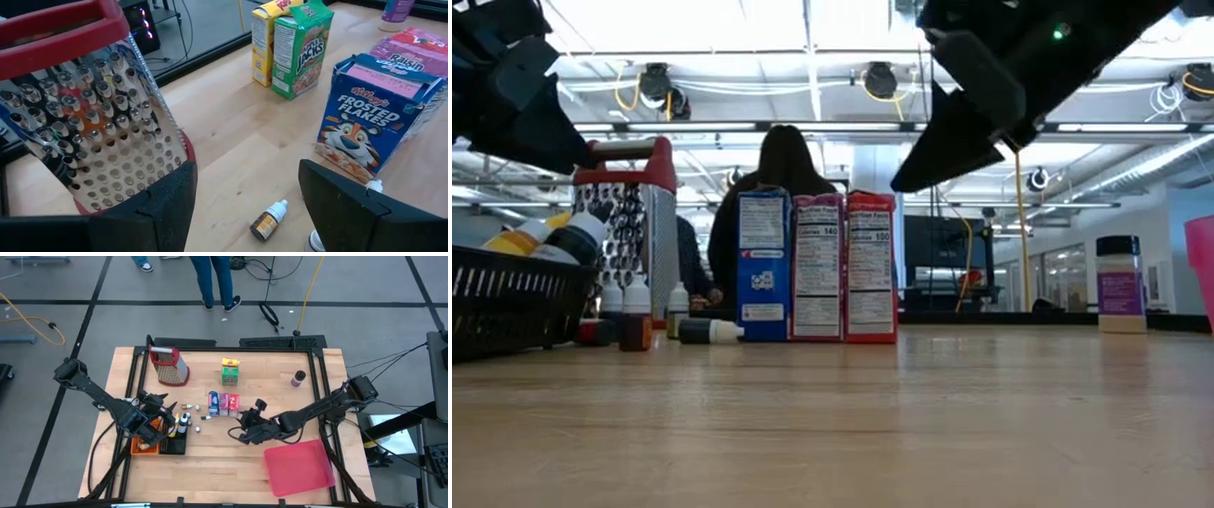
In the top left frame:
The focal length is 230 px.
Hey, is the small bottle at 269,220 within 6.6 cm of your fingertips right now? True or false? False.
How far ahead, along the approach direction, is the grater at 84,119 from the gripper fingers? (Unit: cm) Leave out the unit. 8
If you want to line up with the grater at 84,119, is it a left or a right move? left
